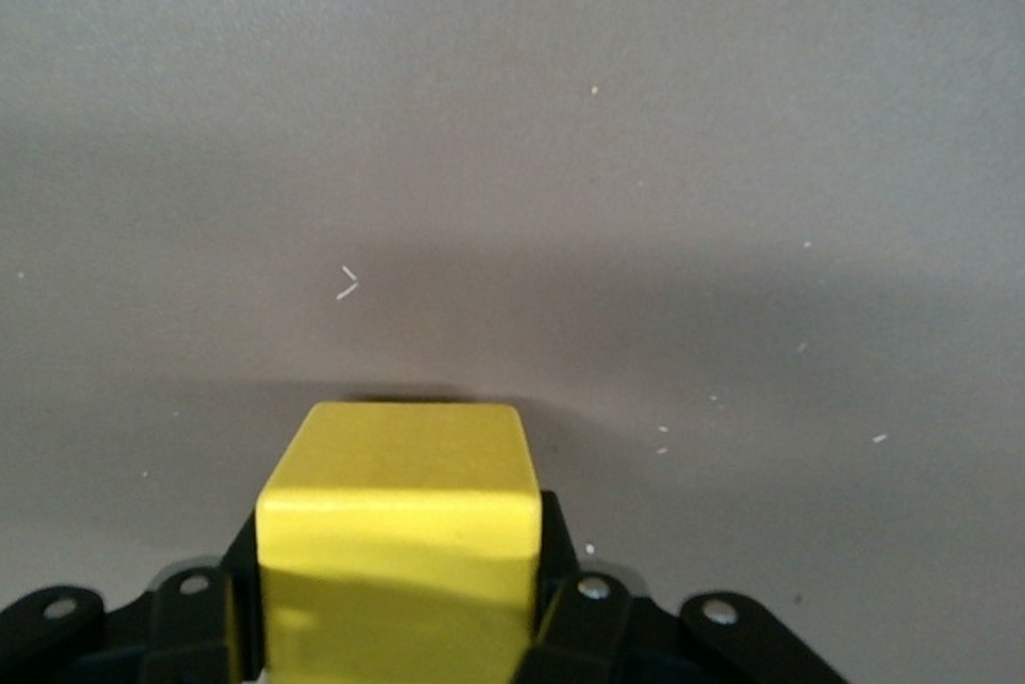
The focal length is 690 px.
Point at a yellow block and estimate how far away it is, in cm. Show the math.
Pixel: (398, 507)
Edges: (260, 552), (537, 552)
Span in pixels = 537 − 260 = 277 px
Actual span ≈ 4.8 cm
Depth = focal length × actual span ÷ span in pixels = 690 × 4.8 ÷ 277 = 12.0 cm
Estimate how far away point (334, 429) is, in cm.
15.0
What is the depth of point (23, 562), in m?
0.192
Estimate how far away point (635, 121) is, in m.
0.163
